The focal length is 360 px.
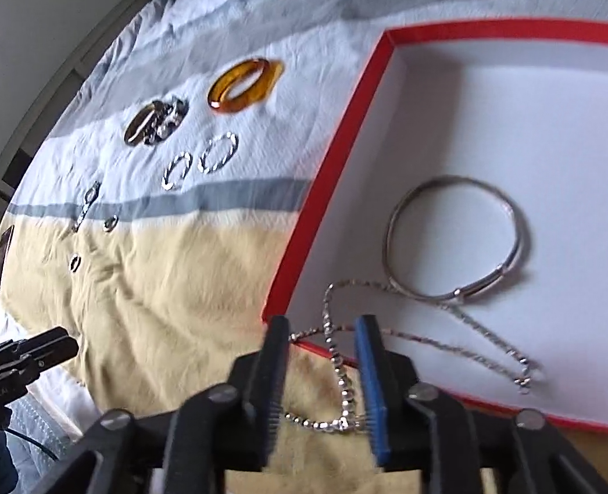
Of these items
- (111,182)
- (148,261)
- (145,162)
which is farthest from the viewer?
(111,182)

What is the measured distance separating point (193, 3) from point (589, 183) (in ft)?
2.933

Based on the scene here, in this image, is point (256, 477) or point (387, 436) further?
point (256, 477)

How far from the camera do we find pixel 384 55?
0.205 meters

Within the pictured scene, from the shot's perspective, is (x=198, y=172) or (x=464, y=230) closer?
(x=464, y=230)

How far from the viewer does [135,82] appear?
21.88 inches

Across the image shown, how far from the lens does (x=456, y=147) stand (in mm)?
183

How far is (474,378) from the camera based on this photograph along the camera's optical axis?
0.434ft

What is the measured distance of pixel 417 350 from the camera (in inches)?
5.96

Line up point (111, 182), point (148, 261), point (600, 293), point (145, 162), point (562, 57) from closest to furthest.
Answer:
1. point (600, 293)
2. point (562, 57)
3. point (148, 261)
4. point (145, 162)
5. point (111, 182)

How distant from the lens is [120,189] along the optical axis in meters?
0.367

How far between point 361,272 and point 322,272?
20 mm

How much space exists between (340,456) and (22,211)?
0.755m

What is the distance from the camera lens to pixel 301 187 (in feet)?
0.727

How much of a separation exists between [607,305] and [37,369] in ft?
1.157

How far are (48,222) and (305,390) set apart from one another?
0.505 meters

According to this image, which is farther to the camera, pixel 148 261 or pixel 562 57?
pixel 148 261

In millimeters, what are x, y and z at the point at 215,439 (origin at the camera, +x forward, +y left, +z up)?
(65, 19, -40)

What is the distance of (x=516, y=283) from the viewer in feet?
0.454

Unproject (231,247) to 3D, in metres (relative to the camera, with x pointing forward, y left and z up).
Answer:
(0.225, 0.046, 0.000)

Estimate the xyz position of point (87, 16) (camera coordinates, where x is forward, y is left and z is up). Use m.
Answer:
(1.221, 1.072, 1.091)

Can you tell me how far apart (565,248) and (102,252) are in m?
0.385

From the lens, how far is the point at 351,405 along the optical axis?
5.78 inches
